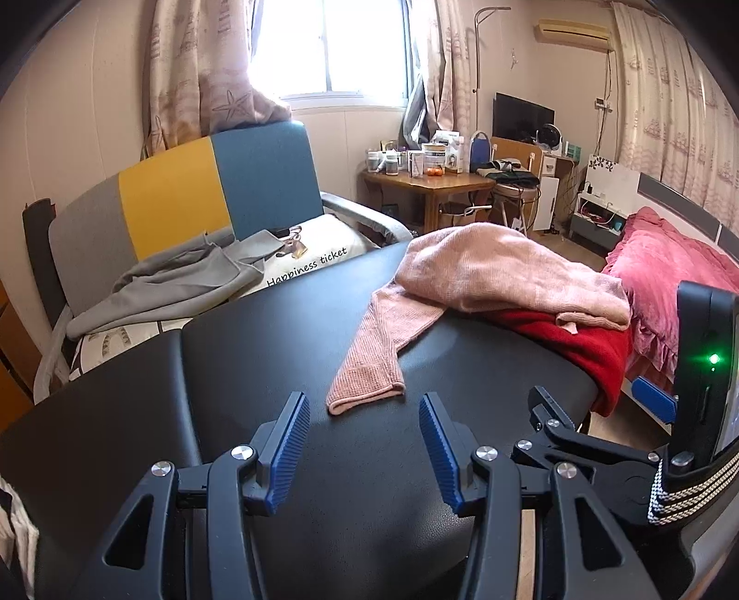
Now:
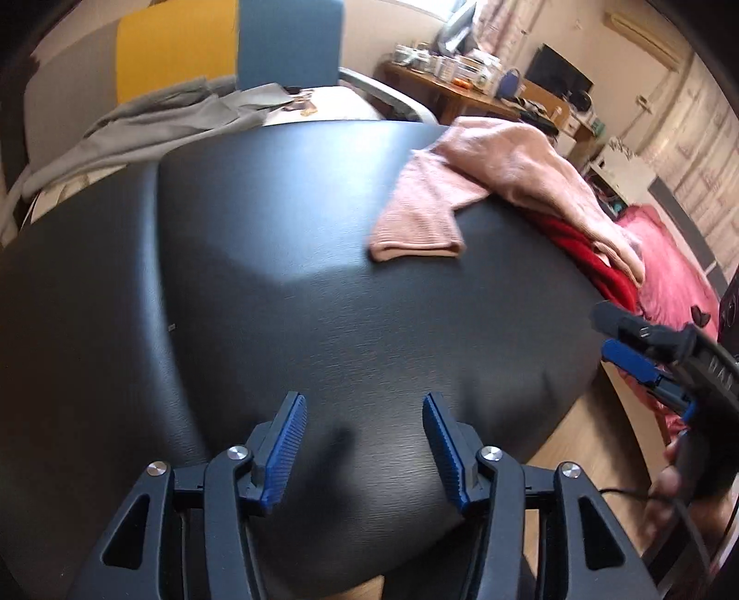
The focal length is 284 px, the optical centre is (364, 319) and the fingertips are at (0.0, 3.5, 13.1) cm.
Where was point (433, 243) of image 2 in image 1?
[379, 389]
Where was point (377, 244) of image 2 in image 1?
[332, 403]
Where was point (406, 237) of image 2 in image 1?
[355, 392]
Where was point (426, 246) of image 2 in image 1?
[373, 394]
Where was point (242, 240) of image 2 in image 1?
[248, 408]
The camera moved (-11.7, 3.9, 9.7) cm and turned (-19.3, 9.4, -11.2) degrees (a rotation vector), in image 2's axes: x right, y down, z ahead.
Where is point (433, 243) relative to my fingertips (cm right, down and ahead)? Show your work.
In image 1: (379, 389)
Lens distortion: small
Corrected for the turn = (379, 389) rotated by (19.3, -9.4, 11.2) degrees = (328, 289)
Shift in x = 328 - 433 = -105 px
Pixels from centre = 328 - 364 = -36 px
Depth = (focal length · move right - pixels from centre · move ahead) / shift = (284 · (-11.7) - (-36) · 9.7) / (-105) = (-3322.8 - (-349.2)) / (-105) = -2973.6 / (-105) = 28.3 cm
Right of the camera ≈ 7.2 cm
Down from the camera ≈ -7.9 cm
From the fingertips = (right, down, depth) - fingertips = (7.2, -7.9, 28.3) - (0.0, 3.5, 13.1) = (7.2, -11.4, 15.2) cm
Would the fingertips close on that exact spot? no
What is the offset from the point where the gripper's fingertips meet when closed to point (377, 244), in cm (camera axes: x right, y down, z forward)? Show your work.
In image 1: (332, 403)
Lens distortion: small
Corrected for the turn = (332, 403) rotated by (19.3, -9.4, 11.2) degrees = (279, 294)
Shift in x = 279 - 377 = -98 px
Pixels from centre = 279 - 364 = -85 px
Depth = (focal length · move right - pixels from centre · move ahead) / shift = (284 · (-11.7) - (-85) · 9.7) / (-98) = (-3322.8 - (-824.5)) / (-98) = -2498.3 / (-98) = 25.5 cm
Right of the camera ≈ 1.1 cm
Down from the camera ≈ -6.9 cm
From the fingertips = (right, down, depth) - fingertips = (1.1, -6.9, 25.5) - (0.0, 3.5, 13.1) = (1.1, -10.4, 12.4) cm
Would the fingertips close on that exact spot? no
